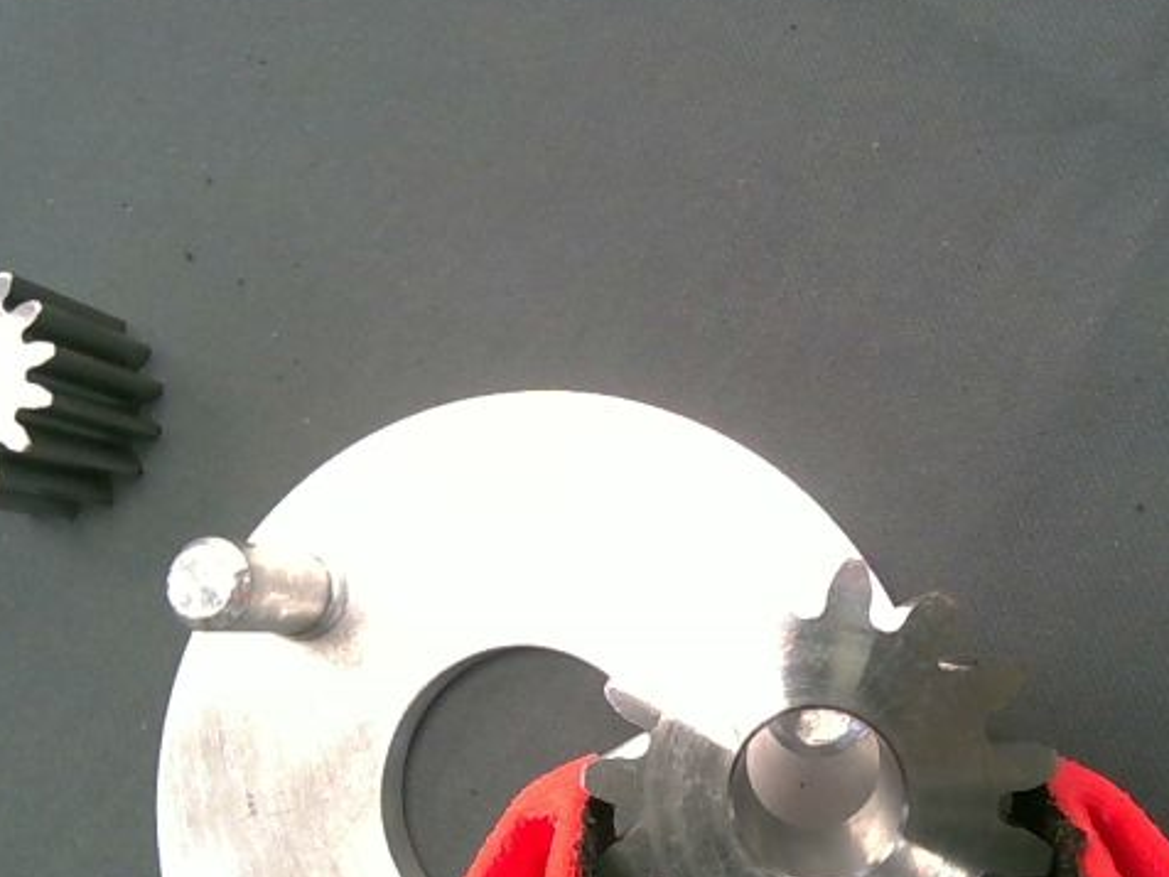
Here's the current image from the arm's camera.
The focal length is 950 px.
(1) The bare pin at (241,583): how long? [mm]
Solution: About 28 mm.
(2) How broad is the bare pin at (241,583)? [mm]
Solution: About 12 mm.
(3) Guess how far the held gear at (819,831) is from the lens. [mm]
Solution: About 87 mm.
